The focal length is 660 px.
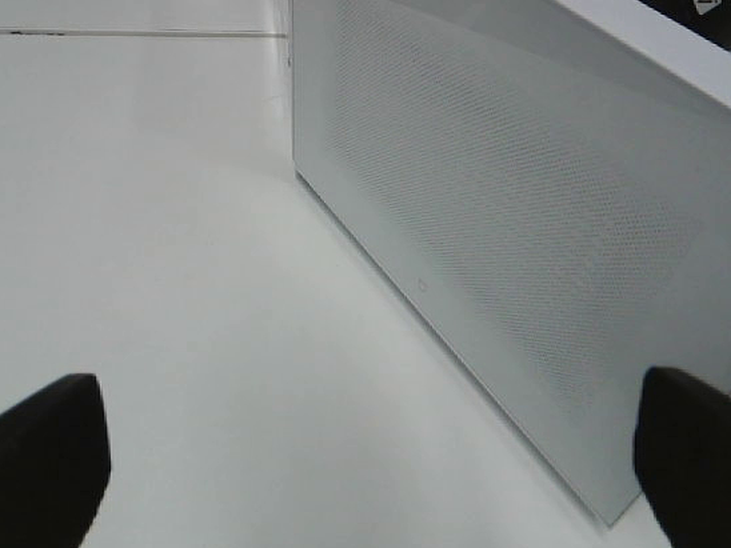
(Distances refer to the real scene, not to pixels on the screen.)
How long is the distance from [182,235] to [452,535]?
28.8cm

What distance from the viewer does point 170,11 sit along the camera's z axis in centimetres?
71.7

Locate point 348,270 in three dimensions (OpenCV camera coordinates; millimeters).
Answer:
(-12, -3, 490)

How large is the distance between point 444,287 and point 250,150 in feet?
0.81

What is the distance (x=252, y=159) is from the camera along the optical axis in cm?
56.5

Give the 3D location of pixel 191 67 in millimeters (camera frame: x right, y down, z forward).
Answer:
(-172, -204, 649)

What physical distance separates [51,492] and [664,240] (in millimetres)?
228

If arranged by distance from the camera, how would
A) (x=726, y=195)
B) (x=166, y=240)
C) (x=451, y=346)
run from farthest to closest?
(x=166, y=240), (x=451, y=346), (x=726, y=195)

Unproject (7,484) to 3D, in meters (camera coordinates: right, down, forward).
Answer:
(-0.048, 0.028, 0.091)

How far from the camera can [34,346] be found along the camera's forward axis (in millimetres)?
432

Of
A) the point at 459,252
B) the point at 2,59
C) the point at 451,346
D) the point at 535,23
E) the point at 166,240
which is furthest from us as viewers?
the point at 2,59

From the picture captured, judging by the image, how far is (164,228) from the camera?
50.6 cm

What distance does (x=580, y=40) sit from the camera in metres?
0.25

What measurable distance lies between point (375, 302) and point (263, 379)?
98 mm

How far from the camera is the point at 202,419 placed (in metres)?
0.41

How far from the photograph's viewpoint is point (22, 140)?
1.842 feet

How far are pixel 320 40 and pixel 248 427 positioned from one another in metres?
0.25

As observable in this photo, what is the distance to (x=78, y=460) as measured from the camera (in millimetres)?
111

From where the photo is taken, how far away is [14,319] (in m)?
0.44

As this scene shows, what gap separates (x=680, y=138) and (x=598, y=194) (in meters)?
0.05

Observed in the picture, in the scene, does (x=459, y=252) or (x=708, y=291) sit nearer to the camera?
(x=708, y=291)

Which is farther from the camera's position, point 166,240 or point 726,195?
point 166,240

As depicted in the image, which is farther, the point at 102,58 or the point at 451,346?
the point at 102,58
